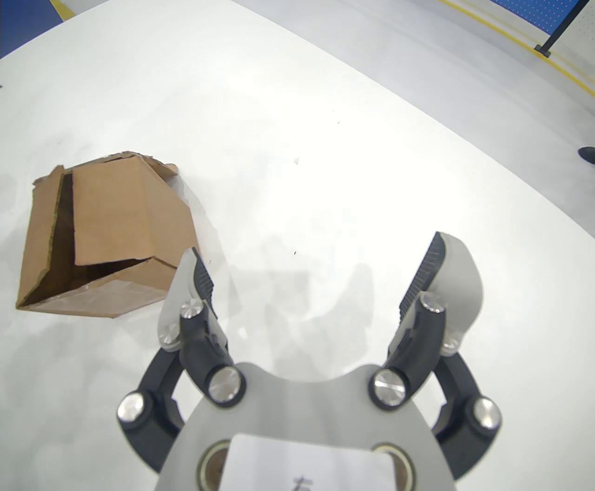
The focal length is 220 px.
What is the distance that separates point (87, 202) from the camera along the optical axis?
13.0 cm

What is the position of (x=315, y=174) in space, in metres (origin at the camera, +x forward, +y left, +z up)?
(0.246, -0.016, 0.067)

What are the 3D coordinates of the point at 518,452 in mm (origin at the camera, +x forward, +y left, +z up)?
(161, -181, -182)

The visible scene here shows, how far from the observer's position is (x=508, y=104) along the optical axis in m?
1.336

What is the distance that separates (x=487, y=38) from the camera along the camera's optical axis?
165.8 centimetres

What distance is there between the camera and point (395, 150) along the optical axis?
0.267 metres

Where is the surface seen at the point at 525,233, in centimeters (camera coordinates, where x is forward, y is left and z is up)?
(23.8, -25.0, 0.2)

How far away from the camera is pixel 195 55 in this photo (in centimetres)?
30.7

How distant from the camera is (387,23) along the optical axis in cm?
159.0

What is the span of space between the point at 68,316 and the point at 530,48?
10.207 ft

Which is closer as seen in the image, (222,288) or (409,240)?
(222,288)

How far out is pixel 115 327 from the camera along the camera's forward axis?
0.176m

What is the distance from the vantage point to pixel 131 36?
1.039ft

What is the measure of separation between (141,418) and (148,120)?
0.306 meters

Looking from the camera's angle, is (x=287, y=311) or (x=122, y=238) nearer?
(x=122, y=238)

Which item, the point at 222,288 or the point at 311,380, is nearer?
the point at 311,380

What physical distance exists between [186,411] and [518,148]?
5.891 feet

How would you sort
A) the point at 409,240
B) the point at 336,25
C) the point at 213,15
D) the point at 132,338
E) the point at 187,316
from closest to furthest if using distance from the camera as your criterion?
the point at 187,316 < the point at 132,338 < the point at 409,240 < the point at 213,15 < the point at 336,25

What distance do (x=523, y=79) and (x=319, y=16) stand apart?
5.082ft

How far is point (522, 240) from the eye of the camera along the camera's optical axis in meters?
0.234

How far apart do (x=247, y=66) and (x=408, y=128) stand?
0.776 ft

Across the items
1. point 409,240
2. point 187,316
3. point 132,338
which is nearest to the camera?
point 187,316

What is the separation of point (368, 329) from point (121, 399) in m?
0.205
